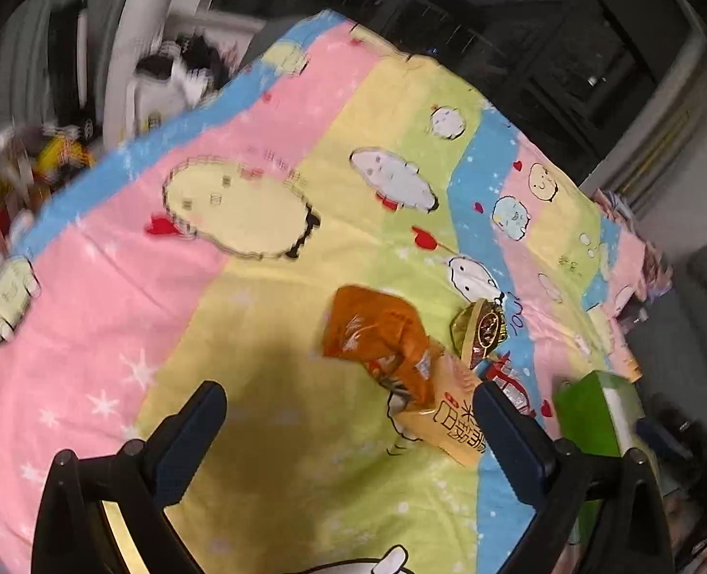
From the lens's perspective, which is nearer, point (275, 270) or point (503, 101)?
point (275, 270)

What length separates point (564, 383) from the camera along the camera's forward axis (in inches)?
12.68

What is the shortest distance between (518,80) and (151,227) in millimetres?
1297

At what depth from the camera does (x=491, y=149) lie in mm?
519

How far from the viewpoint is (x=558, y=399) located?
0.917 ft

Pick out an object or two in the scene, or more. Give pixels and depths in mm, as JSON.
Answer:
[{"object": "orange packet", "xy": [379, 337], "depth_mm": 178}, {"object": "tan packet", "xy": [452, 419], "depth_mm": 175}, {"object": "gold-wrapped snack", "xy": [480, 327], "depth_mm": 241}, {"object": "red-and-silver packet", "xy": [508, 383], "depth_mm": 246}]

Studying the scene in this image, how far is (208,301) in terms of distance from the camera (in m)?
0.174

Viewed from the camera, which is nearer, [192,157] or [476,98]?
[192,157]

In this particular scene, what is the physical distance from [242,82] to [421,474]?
0.516 m

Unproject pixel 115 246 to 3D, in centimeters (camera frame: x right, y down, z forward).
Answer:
(-15.9, -2.9, 15.1)

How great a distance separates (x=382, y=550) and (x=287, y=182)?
32.9 centimetres

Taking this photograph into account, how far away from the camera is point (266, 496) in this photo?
122mm

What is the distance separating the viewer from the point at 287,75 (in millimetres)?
399

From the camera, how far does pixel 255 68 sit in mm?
357

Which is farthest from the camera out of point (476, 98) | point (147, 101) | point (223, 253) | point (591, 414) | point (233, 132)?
point (476, 98)

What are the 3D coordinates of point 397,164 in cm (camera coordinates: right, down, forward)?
(7.6, -21.0, 47.6)

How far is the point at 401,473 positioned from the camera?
162mm

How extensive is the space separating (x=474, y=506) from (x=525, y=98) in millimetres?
1367
